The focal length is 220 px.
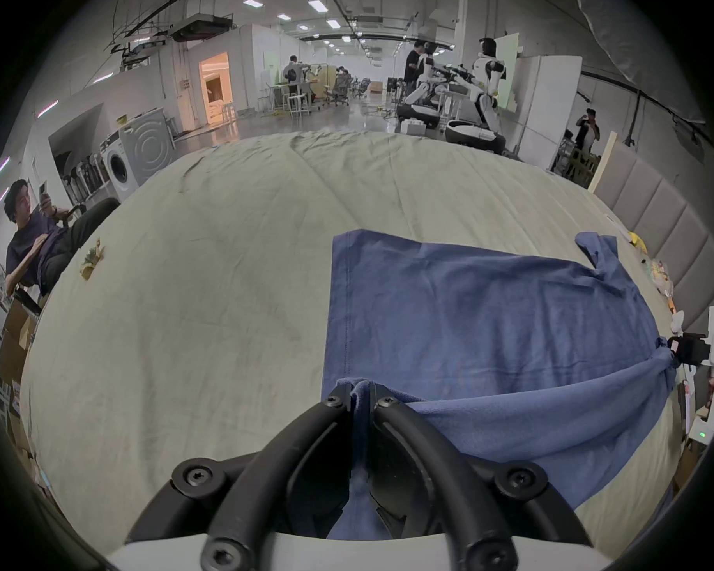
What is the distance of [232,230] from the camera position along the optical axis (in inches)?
10.85

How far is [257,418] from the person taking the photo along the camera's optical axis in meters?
0.14

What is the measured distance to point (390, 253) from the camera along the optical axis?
23.9 centimetres

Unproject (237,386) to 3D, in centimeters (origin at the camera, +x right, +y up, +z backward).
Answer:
(-9.6, -8.0, -15.0)

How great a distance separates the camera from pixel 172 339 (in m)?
0.17

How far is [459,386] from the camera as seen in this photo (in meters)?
0.15

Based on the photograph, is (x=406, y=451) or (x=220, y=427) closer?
(x=406, y=451)

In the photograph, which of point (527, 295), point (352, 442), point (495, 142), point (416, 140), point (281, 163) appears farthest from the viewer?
point (495, 142)

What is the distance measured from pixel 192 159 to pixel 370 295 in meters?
0.84

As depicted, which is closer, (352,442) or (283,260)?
(352,442)

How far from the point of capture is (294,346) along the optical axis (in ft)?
0.57

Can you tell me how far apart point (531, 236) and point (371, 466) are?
39.3cm

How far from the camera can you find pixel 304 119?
337.8 cm

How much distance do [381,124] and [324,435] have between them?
162.25 inches

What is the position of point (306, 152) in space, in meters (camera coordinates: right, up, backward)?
(-0.124, 0.327, -0.476)

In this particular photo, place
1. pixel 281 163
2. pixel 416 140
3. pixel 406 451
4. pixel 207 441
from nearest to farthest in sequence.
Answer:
1. pixel 406 451
2. pixel 207 441
3. pixel 281 163
4. pixel 416 140

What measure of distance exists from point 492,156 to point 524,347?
73.9 cm

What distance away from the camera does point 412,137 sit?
63.3cm

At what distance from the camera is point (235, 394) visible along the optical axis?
14.5 centimetres

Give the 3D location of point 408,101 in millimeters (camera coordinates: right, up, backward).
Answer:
(835, 3049, -2776)

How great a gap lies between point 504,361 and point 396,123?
12.689 ft

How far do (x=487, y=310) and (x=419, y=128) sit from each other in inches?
129.99

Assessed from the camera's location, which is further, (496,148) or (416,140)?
(496,148)
